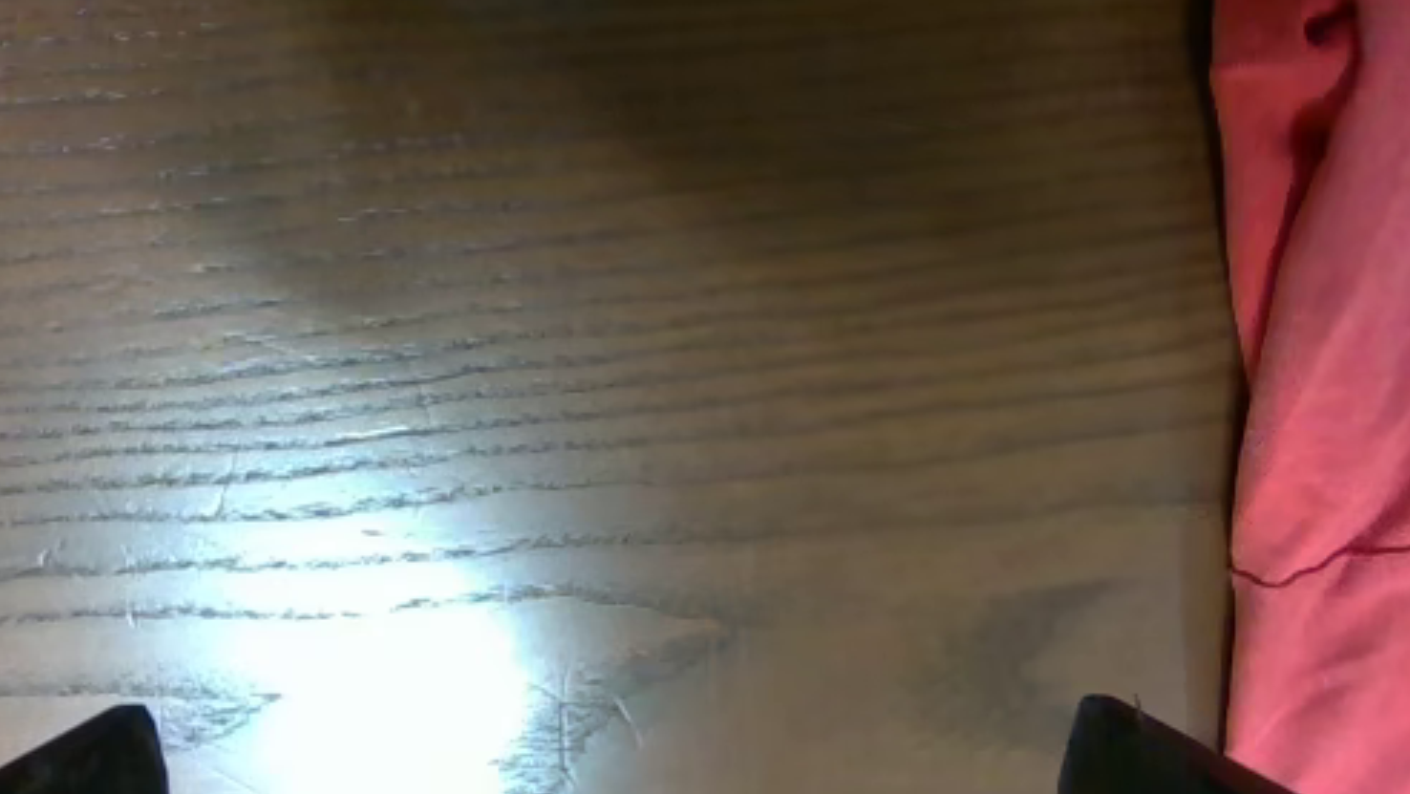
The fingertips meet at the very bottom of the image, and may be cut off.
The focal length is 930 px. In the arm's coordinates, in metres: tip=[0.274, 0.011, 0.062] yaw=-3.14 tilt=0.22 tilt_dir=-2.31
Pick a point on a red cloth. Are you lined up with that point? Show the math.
Red cloth: pixel (1374, 12)
Where the gripper would land: (545, 521)
Error right in the image ≈ 0.119 m
Error up in the image ≈ 0.084 m
Image right, in the arm's axes = (cos(yaw), sin(yaw)) = (cos(-3.14), sin(-3.14)) = (-1.000, -0.002)
Image up, in the arm's axes = (-sin(yaw), cos(yaw)) = (0.002, -1.000)
Move = error right · image right + error up · image up = 0.119 · (-1.000, -0.002) + 0.084 · (0.002, -1.000) = (-0.119, -0.084) m
Target = tip + move = (0.274, 0.011) + (-0.119, -0.084) = (0.155, -0.073) m
Distance to move = √((-0.119)² + (-0.084)²) = 0.146 m
Lined up (within 0.02 m)? 0.146 ≥ 0.02, so no
